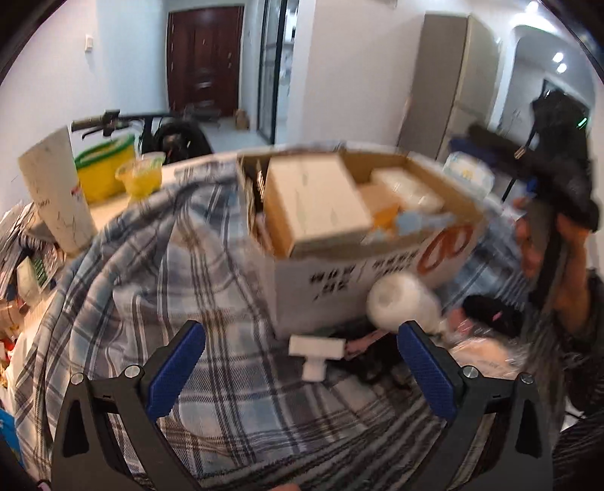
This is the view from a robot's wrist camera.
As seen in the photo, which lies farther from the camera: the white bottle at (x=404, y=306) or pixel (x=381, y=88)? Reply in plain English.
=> Of the two, the white bottle at (x=404, y=306) and pixel (x=381, y=88), the farther is pixel (x=381, y=88).
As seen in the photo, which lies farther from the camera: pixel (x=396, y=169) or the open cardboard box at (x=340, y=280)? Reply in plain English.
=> Of the two, pixel (x=396, y=169) and the open cardboard box at (x=340, y=280), the farther is pixel (x=396, y=169).
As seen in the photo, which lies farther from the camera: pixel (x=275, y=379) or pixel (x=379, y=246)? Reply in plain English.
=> Of the two, pixel (x=275, y=379) and pixel (x=379, y=246), the farther is pixel (x=275, y=379).
